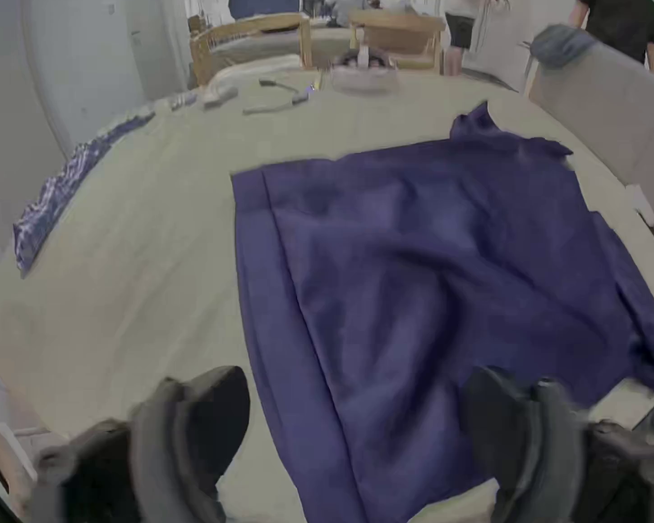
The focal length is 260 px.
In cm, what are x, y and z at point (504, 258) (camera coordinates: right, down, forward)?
(21.1, -0.3, 25.7)

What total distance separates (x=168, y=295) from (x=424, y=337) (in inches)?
10.90

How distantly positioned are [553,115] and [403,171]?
895 millimetres

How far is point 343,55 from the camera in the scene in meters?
0.647

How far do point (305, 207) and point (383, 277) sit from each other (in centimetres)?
13.6

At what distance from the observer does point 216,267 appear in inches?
11.10

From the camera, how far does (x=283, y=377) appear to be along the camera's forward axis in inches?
8.21

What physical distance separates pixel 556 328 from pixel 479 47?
13.391 ft

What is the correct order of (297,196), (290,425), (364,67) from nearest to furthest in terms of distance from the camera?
(290,425)
(297,196)
(364,67)

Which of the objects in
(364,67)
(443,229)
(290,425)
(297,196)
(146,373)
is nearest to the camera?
(290,425)

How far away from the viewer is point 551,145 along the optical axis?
364 millimetres

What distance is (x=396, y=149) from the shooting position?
38.7 cm

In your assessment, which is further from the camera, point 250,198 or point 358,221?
point 250,198

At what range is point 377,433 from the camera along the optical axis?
173 mm

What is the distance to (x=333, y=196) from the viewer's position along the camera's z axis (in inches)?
12.97

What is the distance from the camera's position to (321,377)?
0.207 meters

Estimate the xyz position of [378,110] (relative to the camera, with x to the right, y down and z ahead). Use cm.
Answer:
(10.8, -34.2, 50.7)

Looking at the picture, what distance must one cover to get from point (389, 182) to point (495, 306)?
0.211 m

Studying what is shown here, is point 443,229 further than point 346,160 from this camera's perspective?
No

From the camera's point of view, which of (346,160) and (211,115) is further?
(211,115)

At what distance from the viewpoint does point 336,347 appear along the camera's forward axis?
22.0 cm

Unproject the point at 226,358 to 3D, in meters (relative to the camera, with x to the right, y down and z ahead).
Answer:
(-0.096, 0.091, 0.222)

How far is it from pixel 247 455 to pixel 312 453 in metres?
0.057
